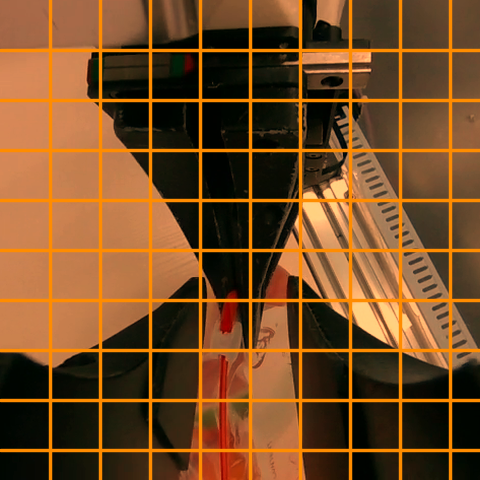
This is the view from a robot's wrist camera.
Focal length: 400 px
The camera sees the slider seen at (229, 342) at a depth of 6 in.
